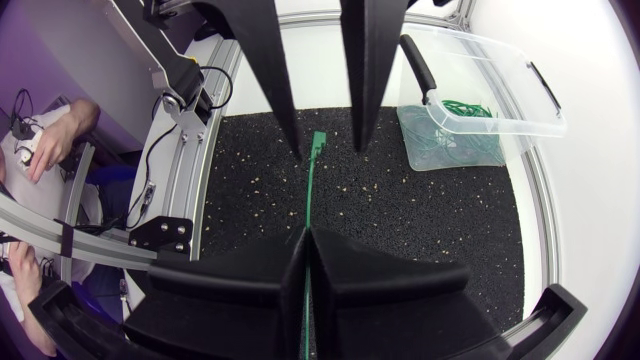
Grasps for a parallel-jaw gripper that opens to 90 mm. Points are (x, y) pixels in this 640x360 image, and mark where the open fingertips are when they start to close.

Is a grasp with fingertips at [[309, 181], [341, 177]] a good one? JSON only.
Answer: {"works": false, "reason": "misses"}

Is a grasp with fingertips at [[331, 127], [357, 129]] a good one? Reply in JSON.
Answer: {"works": false, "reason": "misses"}

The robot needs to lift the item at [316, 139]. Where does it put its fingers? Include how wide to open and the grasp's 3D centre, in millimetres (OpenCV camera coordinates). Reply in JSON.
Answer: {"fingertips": [[307, 152], [331, 155]], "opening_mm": 38, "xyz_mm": [13, -23, 356]}

